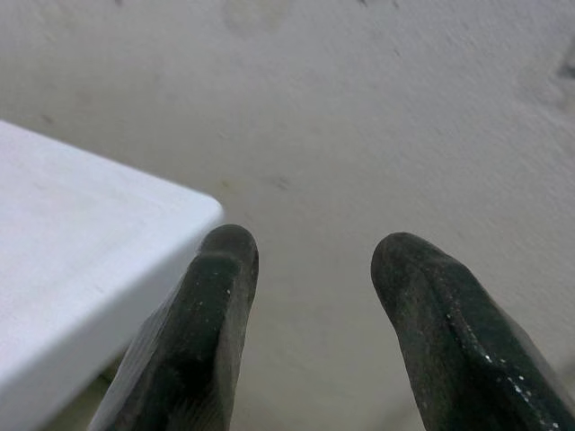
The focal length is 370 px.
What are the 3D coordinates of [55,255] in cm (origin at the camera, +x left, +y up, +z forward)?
(15.1, -2.6, 23.2)

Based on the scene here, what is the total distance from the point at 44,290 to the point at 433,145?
11.78 inches

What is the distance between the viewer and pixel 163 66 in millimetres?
417

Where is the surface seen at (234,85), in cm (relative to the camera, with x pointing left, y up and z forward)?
(6.0, 13.5, 38.3)

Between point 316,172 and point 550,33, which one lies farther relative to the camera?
point 316,172

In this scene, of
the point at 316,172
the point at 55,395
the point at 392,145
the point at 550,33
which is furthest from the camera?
the point at 316,172

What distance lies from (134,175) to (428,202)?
0.876ft

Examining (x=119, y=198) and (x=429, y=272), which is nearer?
(x=429, y=272)

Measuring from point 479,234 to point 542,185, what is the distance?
6.4 cm

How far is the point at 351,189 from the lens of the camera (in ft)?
1.211

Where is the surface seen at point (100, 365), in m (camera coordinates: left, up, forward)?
(0.113, -0.089, 0.214)

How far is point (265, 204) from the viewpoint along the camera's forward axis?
0.432 m

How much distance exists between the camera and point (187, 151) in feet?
1.493

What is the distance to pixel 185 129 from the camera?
44.1 centimetres

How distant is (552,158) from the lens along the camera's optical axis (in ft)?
0.899

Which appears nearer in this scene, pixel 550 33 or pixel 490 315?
pixel 490 315

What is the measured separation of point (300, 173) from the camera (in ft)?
1.282

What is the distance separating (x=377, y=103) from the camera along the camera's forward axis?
320 mm

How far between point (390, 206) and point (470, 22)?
6.43 inches

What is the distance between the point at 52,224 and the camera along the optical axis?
0.847ft

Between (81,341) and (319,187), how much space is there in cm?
25.7

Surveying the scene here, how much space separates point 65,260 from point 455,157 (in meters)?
0.301

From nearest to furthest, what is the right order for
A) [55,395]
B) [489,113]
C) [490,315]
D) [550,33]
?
[490,315] → [55,395] → [550,33] → [489,113]
